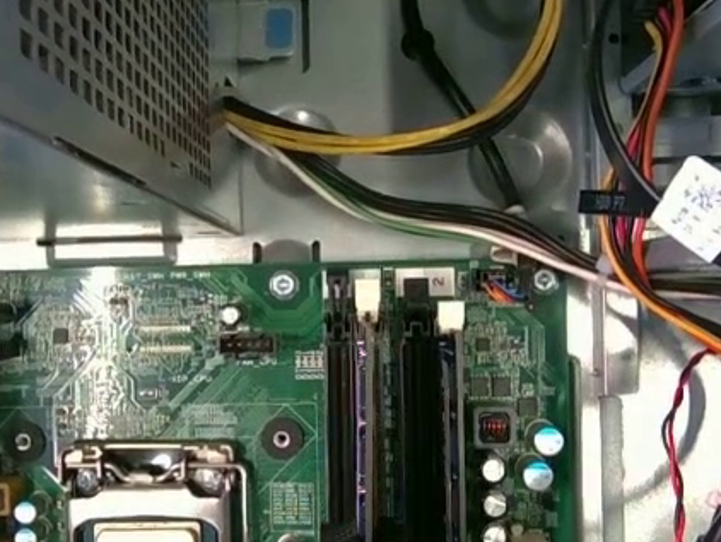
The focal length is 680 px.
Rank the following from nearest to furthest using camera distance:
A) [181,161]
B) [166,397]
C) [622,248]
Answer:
1. [181,161]
2. [622,248]
3. [166,397]

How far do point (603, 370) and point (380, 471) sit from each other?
7.1cm

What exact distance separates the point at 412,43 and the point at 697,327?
111 mm

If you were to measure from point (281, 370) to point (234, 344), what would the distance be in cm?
1.5

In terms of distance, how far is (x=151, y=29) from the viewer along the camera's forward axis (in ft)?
0.39

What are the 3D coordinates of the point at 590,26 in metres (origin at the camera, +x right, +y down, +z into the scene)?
(0.066, -0.070, 0.200)

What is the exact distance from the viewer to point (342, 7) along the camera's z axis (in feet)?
0.67

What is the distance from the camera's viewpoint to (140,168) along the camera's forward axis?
11.0cm

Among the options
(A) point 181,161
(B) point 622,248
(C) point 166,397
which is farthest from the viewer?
(C) point 166,397

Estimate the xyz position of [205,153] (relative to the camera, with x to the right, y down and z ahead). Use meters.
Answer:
(-0.036, -0.028, 0.158)

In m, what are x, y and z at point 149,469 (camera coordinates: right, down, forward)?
(-0.059, 0.055, 0.185)

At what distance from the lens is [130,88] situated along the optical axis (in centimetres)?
10.6

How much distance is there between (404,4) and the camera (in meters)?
0.20

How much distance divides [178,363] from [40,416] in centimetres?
4.3

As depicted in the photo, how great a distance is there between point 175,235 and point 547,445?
11.8 centimetres

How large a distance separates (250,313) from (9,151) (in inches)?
4.55

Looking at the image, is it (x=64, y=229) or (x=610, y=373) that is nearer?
(x=64, y=229)

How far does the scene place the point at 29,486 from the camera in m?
0.19

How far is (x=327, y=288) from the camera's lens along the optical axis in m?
0.19

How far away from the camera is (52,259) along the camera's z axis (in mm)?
195

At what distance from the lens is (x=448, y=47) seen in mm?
204

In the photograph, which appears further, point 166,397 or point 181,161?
point 166,397

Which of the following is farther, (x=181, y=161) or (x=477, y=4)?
(x=477, y=4)
